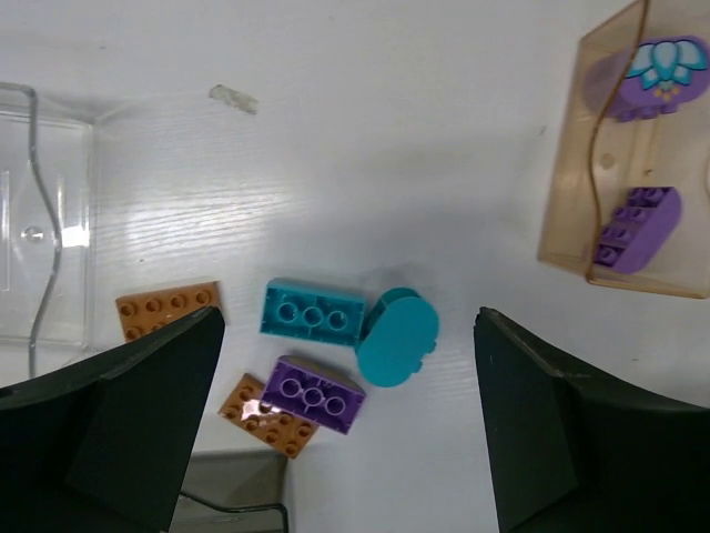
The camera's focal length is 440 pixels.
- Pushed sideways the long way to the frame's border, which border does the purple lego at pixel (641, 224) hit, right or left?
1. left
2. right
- 1
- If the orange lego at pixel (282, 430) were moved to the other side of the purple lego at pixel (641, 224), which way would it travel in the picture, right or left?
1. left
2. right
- 2
